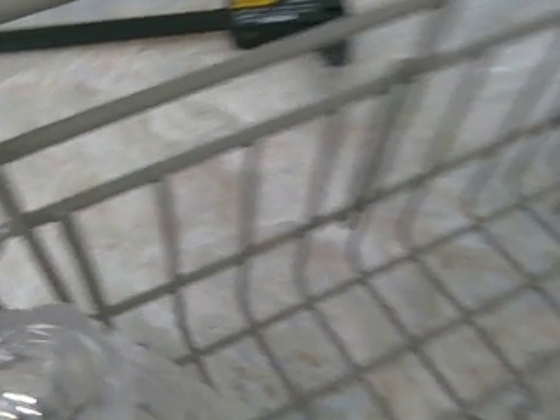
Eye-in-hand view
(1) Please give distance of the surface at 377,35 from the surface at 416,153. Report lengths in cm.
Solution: 9.4 centimeters
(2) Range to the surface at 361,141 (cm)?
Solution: 40.8 centimeters
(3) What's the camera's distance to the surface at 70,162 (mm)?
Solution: 379 millimeters
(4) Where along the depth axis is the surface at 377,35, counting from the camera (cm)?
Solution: 45.3 centimeters
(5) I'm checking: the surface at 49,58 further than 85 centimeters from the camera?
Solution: No
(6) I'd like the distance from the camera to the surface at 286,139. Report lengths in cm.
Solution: 40.2 centimeters
